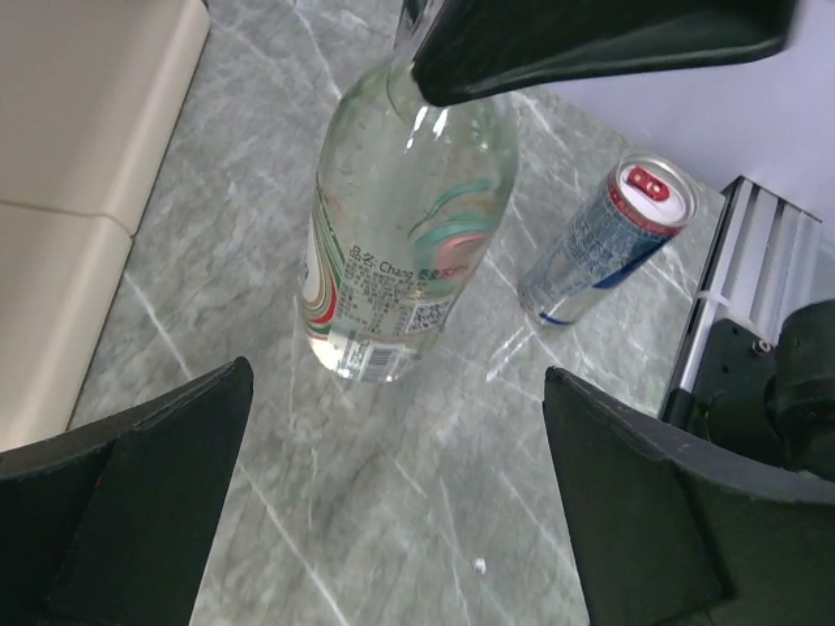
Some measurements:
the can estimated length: 14 cm
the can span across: 5 cm
